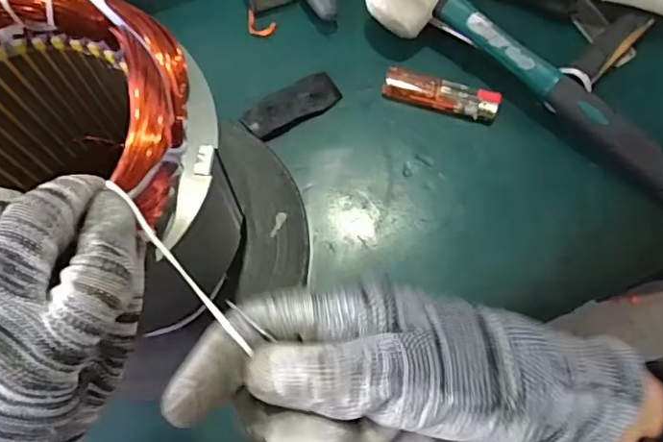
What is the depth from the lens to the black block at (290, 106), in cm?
41.7
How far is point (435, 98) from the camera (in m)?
0.412
